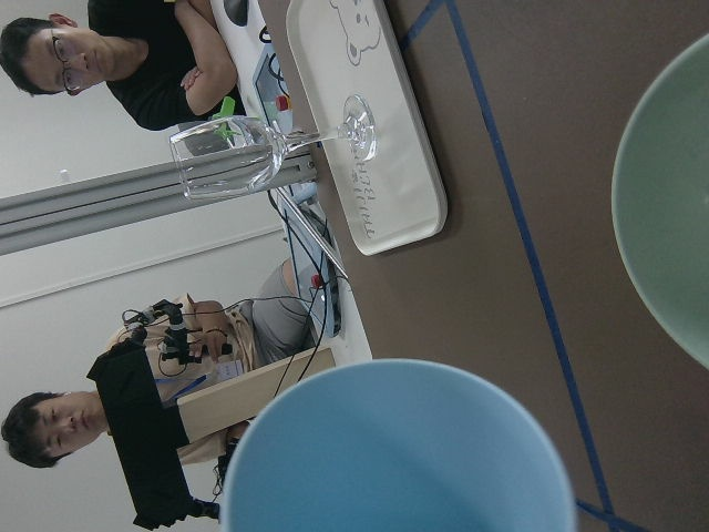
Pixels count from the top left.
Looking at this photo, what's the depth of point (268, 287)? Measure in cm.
About 156.9cm from the camera.
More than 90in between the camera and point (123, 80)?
Nope.
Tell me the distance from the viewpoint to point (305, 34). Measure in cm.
That's 62.3cm.
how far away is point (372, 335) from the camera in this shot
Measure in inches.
About 28.5in.
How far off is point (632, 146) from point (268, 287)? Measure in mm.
roughly 1411mm
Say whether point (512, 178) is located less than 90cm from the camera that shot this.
Yep.
